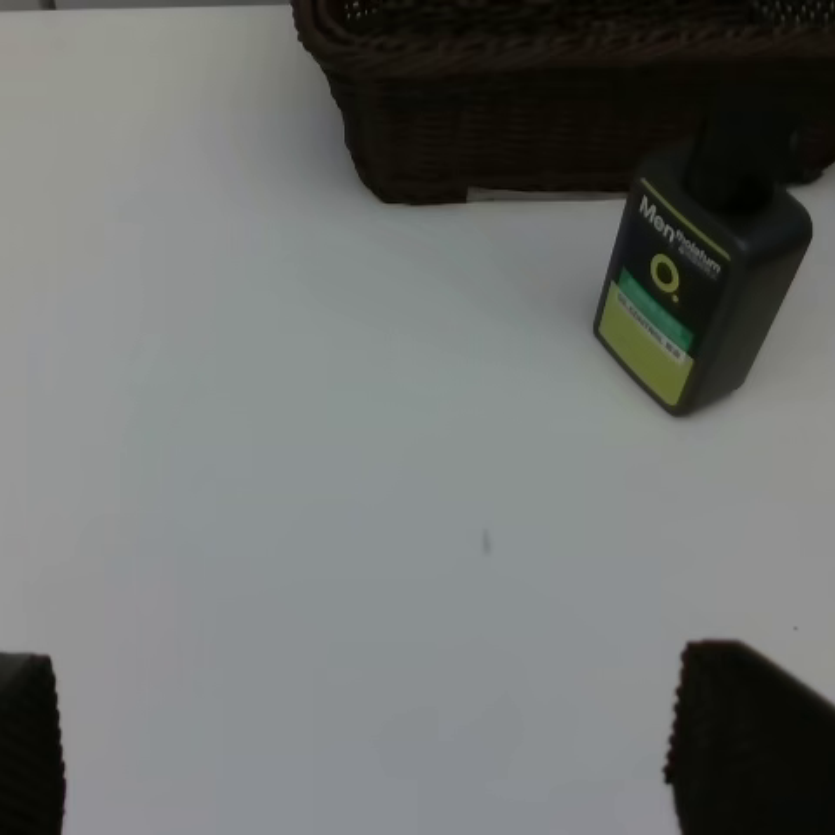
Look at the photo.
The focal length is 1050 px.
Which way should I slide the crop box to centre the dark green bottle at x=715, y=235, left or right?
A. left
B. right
B. right
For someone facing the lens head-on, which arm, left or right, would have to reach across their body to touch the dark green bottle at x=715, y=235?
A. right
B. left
A. right
